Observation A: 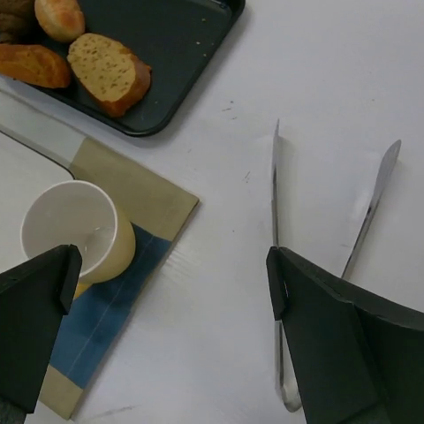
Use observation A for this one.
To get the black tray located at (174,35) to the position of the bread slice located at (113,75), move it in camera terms 7.0 cm to the left, 6.4 cm down and 3.4 cm back.
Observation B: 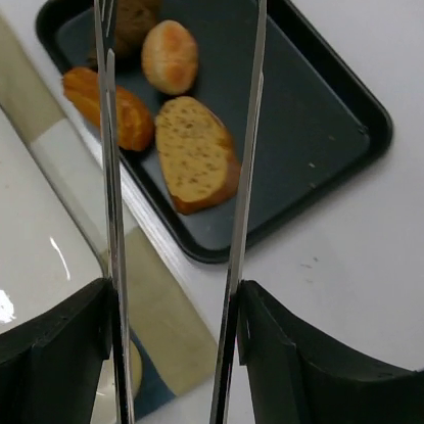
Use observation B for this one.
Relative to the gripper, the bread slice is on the right.
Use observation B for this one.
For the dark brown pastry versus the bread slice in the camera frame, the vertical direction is up.
